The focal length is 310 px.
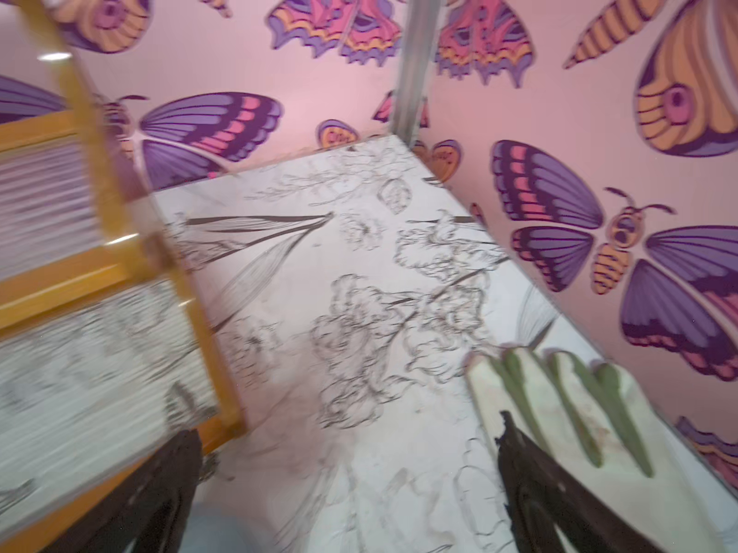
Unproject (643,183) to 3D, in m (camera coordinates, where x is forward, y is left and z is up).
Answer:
(0.280, -0.230, 0.074)

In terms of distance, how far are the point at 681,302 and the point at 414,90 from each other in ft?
1.307

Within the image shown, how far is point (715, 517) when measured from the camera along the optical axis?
0.848 feet

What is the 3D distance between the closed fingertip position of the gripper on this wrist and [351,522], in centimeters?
16.5

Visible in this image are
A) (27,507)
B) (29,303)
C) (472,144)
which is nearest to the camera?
(29,303)

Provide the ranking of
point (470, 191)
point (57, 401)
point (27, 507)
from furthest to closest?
point (470, 191) → point (57, 401) → point (27, 507)

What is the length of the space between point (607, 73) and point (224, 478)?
429 millimetres

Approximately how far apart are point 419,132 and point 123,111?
1.362 ft

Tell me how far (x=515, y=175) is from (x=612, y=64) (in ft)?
0.424

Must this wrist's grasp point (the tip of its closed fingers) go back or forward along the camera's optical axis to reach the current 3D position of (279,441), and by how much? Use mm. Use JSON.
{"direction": "forward", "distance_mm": 143}

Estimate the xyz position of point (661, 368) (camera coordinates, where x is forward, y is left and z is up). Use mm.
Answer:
(320, -277, -82)

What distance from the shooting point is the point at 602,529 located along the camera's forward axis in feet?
0.209

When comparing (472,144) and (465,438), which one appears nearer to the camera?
(465,438)

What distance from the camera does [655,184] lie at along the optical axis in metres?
0.274

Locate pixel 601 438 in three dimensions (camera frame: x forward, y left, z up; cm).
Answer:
(26.3, -18.3, -12.0)

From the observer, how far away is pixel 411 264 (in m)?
0.352

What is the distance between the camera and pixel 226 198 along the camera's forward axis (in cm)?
38.4

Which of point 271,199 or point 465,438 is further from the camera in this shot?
point 271,199

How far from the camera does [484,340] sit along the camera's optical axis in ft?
1.012

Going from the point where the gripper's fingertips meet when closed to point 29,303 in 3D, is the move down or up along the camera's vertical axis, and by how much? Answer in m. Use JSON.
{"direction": "up", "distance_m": 0.039}

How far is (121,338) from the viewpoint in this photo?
0.879 feet

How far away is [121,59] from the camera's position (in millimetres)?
311

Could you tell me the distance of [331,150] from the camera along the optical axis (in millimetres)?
461

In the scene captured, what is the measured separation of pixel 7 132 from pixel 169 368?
0.608 ft

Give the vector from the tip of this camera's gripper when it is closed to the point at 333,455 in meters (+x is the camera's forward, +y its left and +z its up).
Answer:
(0.142, 0.021, -0.079)

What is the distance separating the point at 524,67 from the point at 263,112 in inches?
12.52

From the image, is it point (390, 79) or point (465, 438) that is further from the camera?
point (390, 79)
